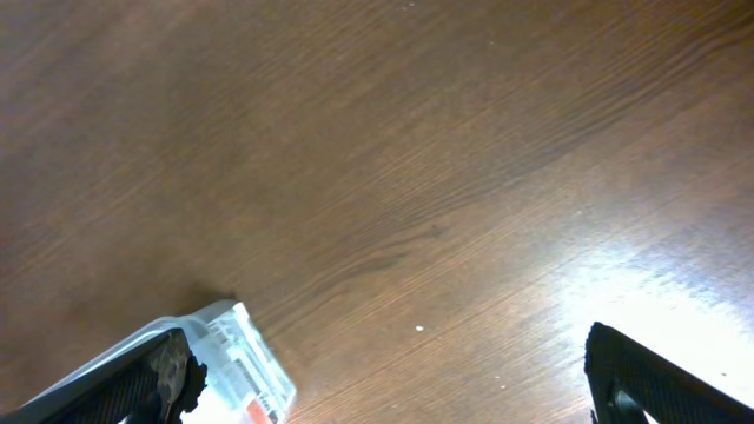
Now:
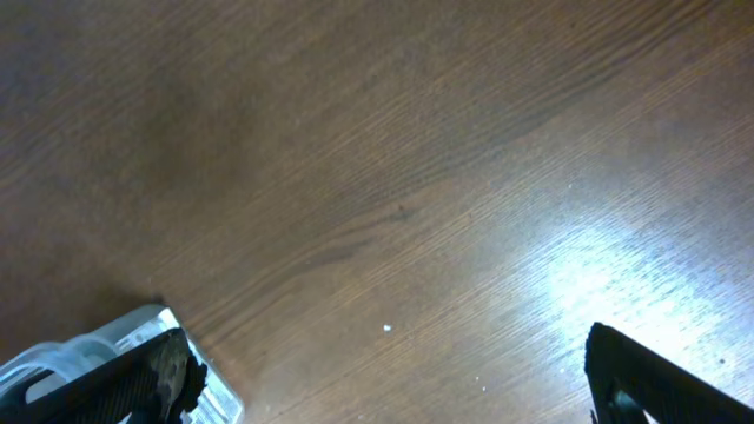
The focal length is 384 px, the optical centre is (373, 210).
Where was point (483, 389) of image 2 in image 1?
[502, 387]
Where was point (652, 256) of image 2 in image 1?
[654, 275]
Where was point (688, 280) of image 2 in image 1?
[690, 298]
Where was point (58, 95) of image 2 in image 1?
[167, 131]
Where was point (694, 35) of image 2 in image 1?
[687, 88]
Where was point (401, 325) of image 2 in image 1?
[431, 327]
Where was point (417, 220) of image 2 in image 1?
[447, 238]
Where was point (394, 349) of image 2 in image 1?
[425, 347]
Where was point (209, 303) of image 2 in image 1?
[272, 300]
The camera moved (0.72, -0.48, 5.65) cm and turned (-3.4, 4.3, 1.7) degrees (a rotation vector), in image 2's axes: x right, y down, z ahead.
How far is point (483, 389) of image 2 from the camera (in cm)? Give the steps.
Match in image 1: (502, 387)
Lens distortion: small
Without the rotation = (502, 387) rotated by (3.4, -4.3, -1.7) degrees = (473, 353)
Disparity in y = 353 − 389 = -36 px
Pixels from centre = 353 − 210 = 143 px
Depth = (focal length × move down − pixels from centre × move ahead) ÷ disparity = (384 × (-0.48) − 143 × 5.65) ÷ (-36) = (-184.32 − 807.95) ÷ (-36) = -992.27 ÷ (-36) = 27.6 cm
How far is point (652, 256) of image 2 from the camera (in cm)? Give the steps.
Match in image 1: (654, 275)
Lens distortion: small
Without the rotation = (654, 275) rotated by (3.4, -4.3, -1.7) degrees = (611, 242)
Disparity in x = 611 − 652 = -41 px
Pixels from centre = 611 − 373 = 238 px
Depth = (focal length × move right − pixels from centre × move ahead) ÷ disparity = (384 × 0.72 − 238 × 5.65) ÷ (-41) = (276.48 − 1344.7) ÷ (-41) = -1068.22 ÷ (-41) = 26.1 cm
